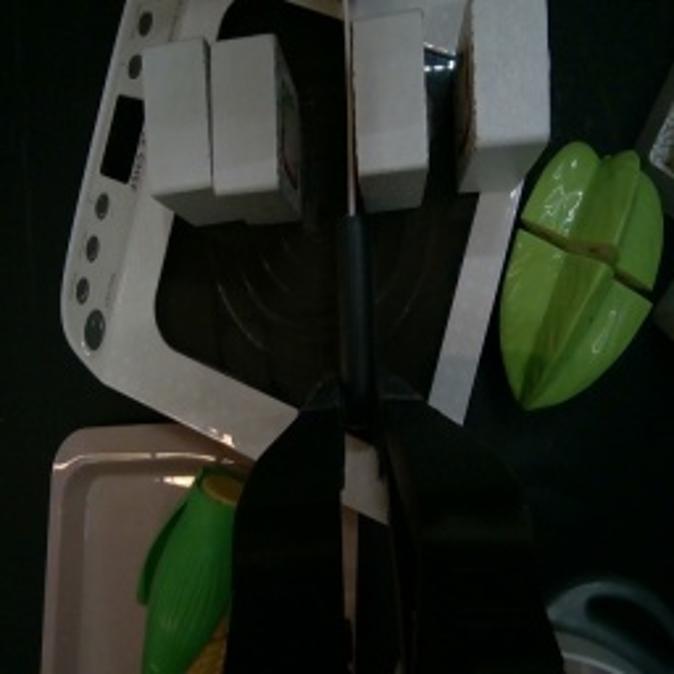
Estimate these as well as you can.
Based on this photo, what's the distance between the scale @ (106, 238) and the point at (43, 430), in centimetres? 9.0 cm.
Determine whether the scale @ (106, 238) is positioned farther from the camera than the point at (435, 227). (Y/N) Y.
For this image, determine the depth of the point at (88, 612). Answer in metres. 0.203 m.
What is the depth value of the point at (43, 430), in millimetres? 211 mm.
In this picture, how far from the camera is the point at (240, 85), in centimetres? 12.7 cm.
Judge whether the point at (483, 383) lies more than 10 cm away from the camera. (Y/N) Y.
